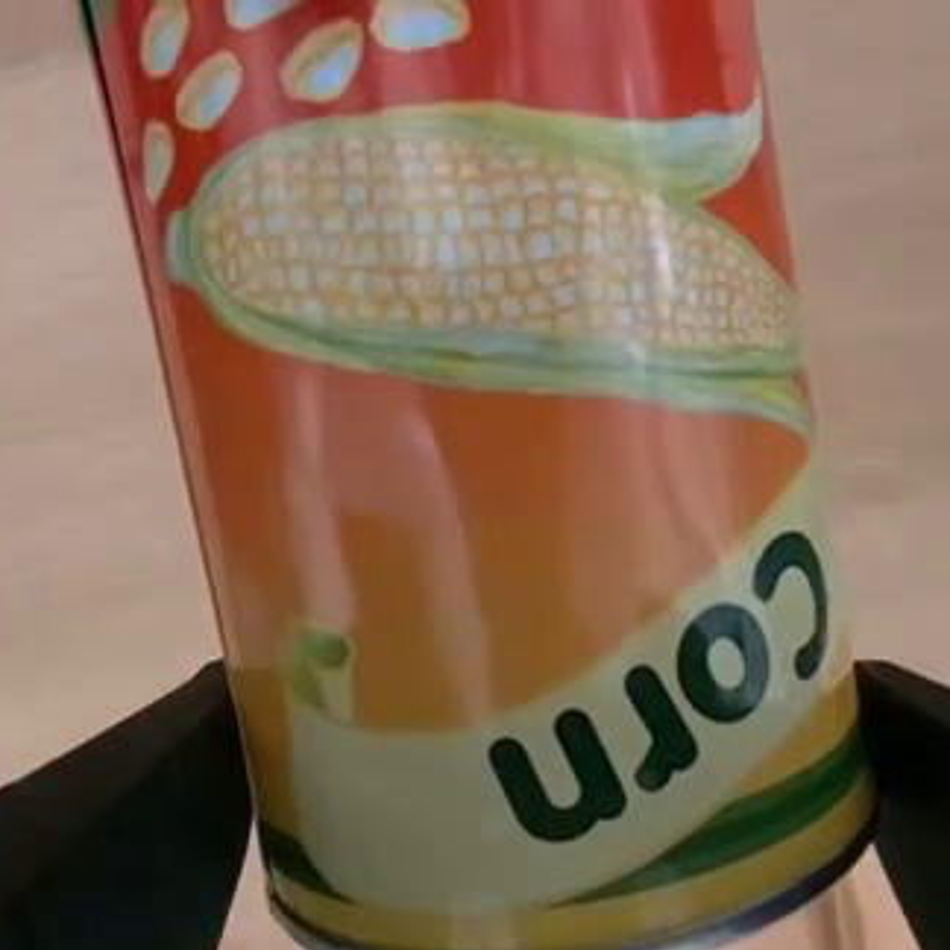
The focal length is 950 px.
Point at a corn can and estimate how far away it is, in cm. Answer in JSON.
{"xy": [496, 473], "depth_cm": 7.4}
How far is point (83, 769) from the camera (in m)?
0.076
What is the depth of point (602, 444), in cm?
7.5
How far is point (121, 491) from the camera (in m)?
0.200
